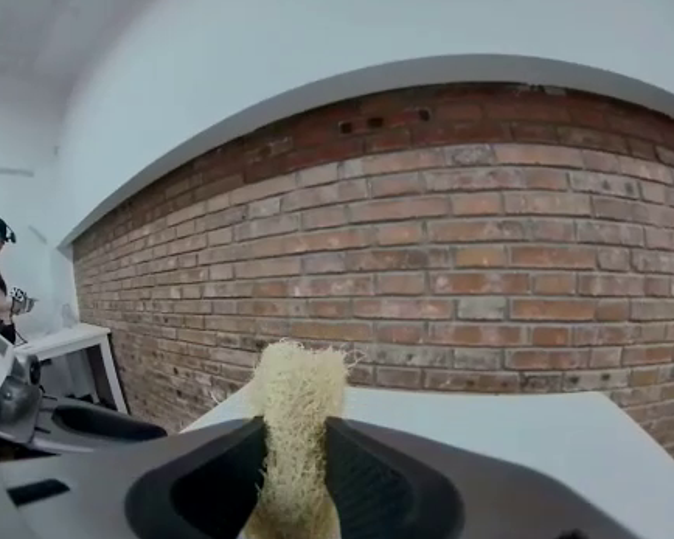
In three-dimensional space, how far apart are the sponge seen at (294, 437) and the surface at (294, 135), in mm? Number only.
734
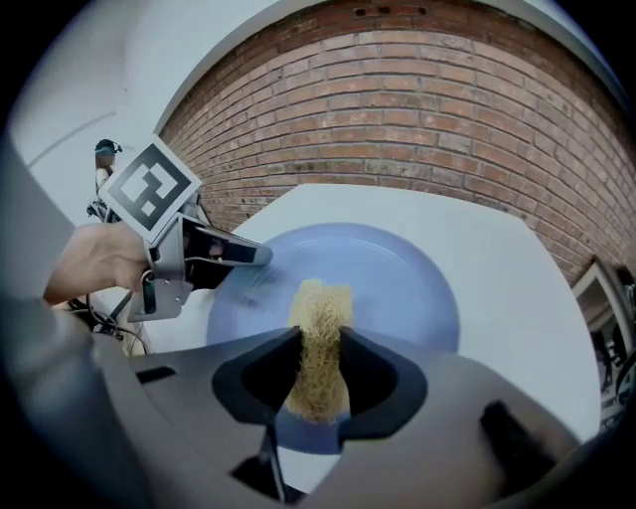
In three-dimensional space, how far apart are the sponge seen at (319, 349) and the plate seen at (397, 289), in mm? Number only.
114
